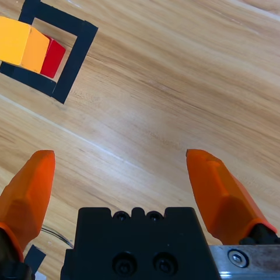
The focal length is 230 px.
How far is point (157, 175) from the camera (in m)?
0.286
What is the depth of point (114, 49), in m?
0.276
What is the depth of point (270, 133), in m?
0.258
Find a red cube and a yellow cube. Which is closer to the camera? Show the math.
Red cube: pixel (54, 57), depth ≈ 26.9 cm
Yellow cube: pixel (13, 42), depth ≈ 21.1 cm
Depths: 21.1 < 26.9
Closer to the camera: yellow cube
